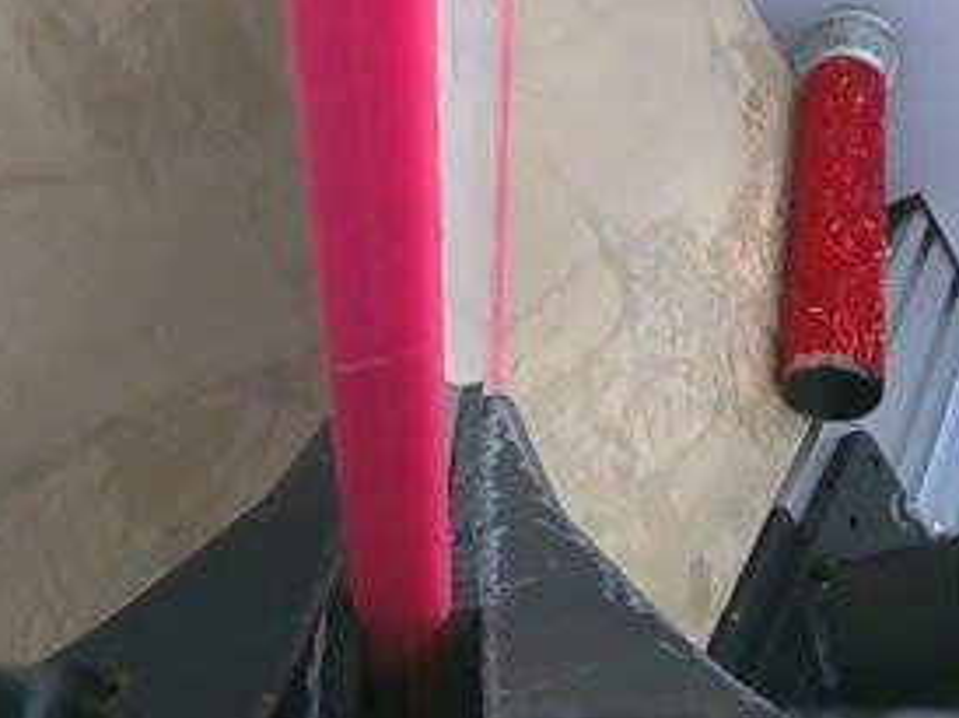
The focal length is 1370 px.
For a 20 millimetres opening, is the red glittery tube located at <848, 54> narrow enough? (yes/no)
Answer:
no
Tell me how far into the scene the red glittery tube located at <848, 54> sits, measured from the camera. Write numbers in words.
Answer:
six hundred forty-eight millimetres
